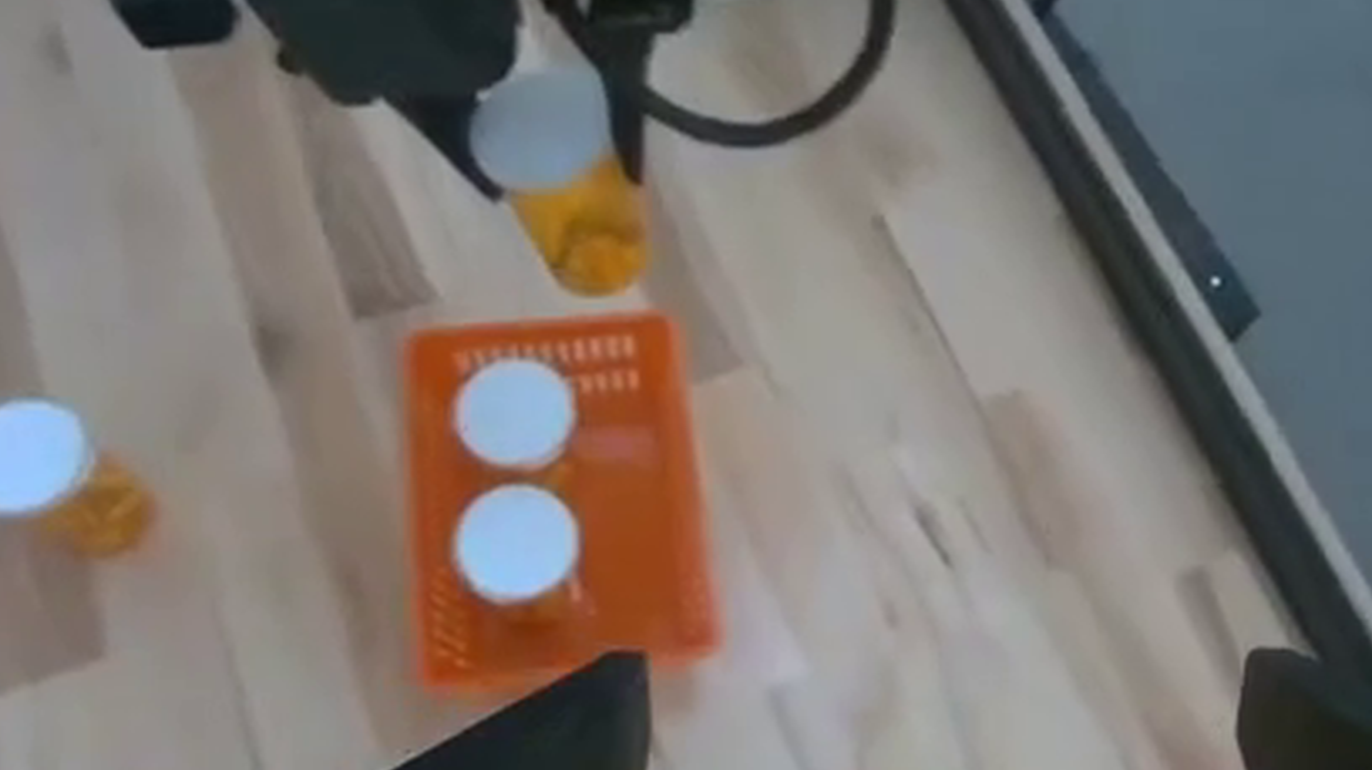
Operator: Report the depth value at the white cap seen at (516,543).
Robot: 412 mm
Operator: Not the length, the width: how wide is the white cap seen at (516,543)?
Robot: 46 mm
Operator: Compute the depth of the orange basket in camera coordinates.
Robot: 480 mm
